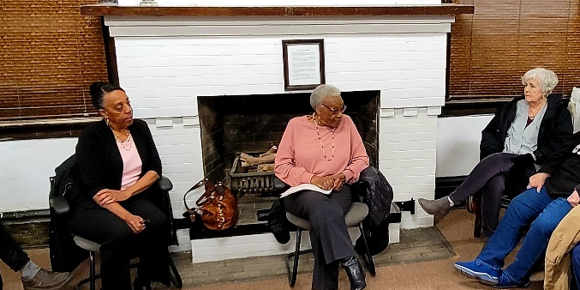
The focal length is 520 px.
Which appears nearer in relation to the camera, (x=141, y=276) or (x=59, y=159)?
(x=141, y=276)

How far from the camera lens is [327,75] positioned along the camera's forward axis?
10.8 feet

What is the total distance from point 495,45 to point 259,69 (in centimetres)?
169

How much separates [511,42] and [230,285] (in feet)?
8.06

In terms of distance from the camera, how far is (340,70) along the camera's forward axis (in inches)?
129

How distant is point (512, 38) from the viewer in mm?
3478

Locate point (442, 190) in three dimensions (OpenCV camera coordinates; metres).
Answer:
(1.21, 0.35, 3.93)

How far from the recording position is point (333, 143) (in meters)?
2.98

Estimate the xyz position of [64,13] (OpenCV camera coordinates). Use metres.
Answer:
(-1.29, -0.81, 3.43)

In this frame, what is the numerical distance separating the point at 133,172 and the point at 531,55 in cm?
273

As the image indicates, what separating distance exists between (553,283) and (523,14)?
6.48ft

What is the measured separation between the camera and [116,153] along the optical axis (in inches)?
118

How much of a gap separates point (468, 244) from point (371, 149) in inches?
35.8

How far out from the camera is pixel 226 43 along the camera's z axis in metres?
3.21

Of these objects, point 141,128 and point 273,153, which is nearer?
point 141,128

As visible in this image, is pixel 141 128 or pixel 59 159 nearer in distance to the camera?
pixel 141 128

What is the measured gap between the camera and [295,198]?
9.61ft

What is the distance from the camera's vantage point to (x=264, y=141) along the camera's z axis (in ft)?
12.8

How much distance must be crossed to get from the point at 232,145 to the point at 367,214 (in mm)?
1388

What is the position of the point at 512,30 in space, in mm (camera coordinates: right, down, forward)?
(1617, -827, 3459)

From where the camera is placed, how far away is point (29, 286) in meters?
3.12
